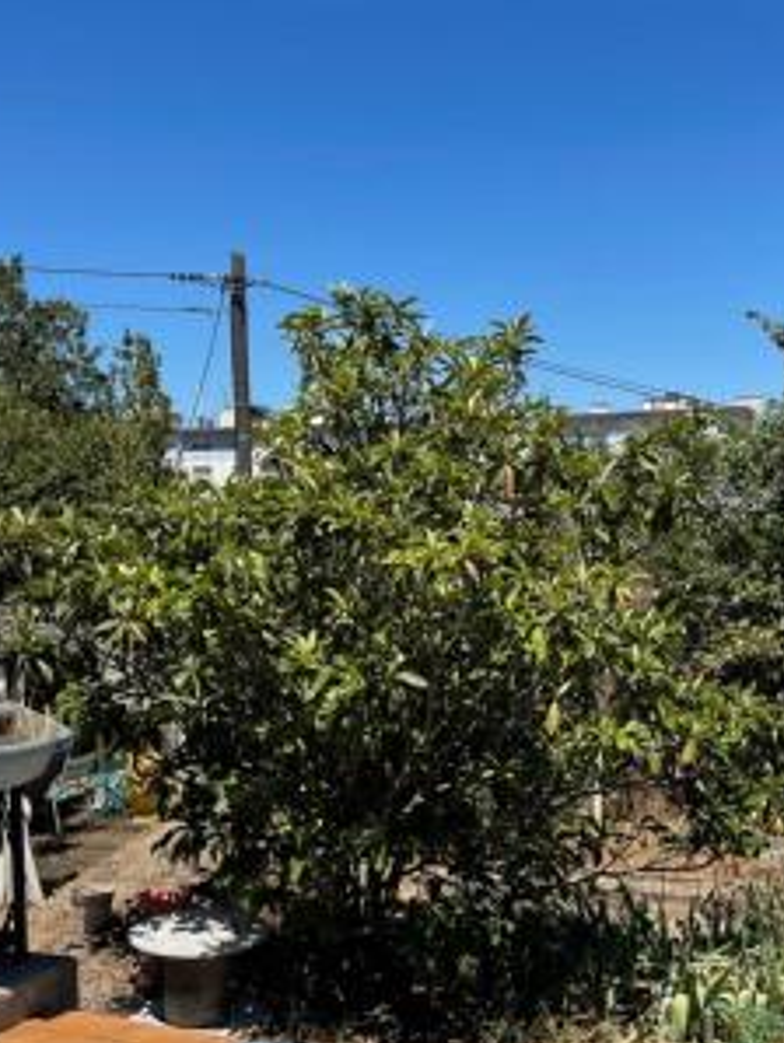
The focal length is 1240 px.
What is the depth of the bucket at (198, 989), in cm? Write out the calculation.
Endpoints: (195, 960), (195, 1029)
Physical size ~ 28.9 cm
Apparent size = 1029 - 960 = 69 px
Depth = focal length * physical size / apparent size = 1240 * 28.9 / 69 = 519.4 cm
